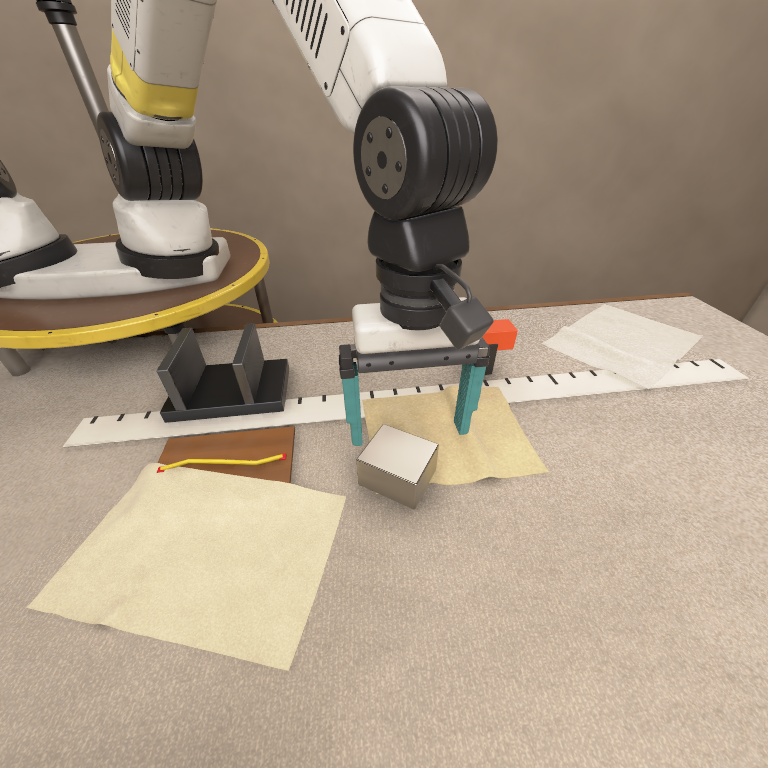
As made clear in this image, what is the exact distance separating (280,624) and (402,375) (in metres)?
0.412

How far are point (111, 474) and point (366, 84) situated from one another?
21.04 inches

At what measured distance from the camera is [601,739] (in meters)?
0.278

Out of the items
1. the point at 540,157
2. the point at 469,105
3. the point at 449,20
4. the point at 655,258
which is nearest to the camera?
the point at 469,105

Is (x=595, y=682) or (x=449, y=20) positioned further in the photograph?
(x=449, y=20)

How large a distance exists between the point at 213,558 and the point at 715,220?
101.20 inches

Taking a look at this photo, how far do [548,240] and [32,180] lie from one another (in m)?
2.187

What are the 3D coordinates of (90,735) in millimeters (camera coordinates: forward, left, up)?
(284, 230, -276)

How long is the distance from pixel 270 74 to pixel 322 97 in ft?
0.613

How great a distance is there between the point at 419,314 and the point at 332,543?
27.4 centimetres

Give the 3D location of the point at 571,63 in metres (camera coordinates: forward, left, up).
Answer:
(1.370, -0.710, 1.214)

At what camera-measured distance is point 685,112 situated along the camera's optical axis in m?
1.520

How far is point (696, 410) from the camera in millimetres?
566

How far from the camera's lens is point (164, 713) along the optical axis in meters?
0.293

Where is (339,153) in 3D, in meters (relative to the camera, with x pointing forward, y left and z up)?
(1.449, 0.178, 0.924)

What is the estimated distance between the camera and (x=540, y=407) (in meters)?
0.576

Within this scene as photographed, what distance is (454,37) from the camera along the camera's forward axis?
1282mm

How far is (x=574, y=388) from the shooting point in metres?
0.606

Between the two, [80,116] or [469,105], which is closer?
[469,105]

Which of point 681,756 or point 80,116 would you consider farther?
point 80,116

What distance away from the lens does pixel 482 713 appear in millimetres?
291

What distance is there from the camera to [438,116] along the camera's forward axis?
0.682 feet

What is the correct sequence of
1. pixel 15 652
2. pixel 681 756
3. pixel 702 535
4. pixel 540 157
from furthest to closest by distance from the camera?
1. pixel 540 157
2. pixel 702 535
3. pixel 15 652
4. pixel 681 756
